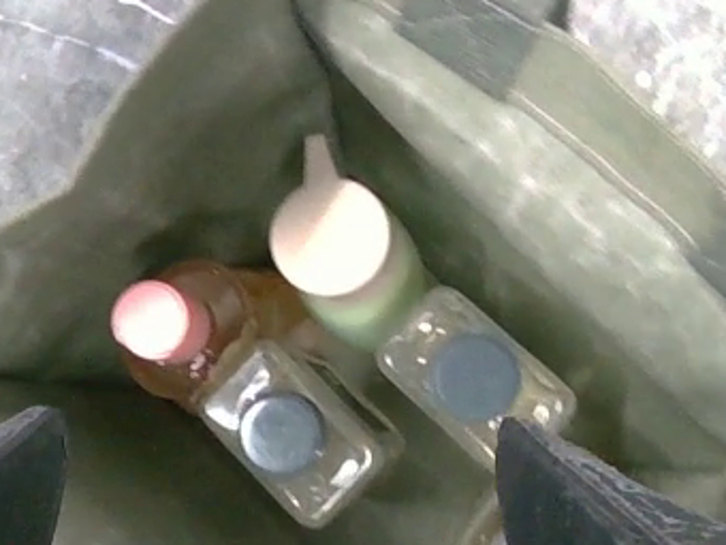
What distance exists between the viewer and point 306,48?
313 mm

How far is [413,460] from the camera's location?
49.0 cm

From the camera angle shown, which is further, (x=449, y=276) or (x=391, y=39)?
(x=449, y=276)

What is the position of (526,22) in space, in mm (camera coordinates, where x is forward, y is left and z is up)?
(236, -44, 67)

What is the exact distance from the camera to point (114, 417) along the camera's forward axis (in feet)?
1.323

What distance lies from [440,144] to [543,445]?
165mm

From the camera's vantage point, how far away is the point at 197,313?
0.328m

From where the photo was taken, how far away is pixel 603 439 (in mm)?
430

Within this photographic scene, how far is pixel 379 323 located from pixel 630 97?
0.173 metres

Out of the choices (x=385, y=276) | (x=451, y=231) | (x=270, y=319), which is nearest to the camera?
(x=385, y=276)

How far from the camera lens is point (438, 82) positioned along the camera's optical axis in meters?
0.265

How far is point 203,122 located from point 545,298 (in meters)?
0.182

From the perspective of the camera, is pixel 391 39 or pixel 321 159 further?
pixel 321 159

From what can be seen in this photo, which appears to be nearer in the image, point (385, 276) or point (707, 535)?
point (707, 535)

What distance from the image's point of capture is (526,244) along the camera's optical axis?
0.944ft

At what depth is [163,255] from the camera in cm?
38.0

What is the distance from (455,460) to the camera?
1.599ft

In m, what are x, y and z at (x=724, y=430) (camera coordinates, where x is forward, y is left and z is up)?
(0.275, -0.115, -0.051)

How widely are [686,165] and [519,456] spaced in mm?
124

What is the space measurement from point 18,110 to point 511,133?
41.7 cm

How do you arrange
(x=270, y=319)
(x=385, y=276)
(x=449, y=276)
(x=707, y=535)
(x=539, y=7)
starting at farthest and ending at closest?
(x=449, y=276), (x=270, y=319), (x=385, y=276), (x=539, y=7), (x=707, y=535)

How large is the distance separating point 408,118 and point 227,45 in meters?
0.064

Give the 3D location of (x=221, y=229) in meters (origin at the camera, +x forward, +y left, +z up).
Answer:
(0.409, 0.070, 0.021)
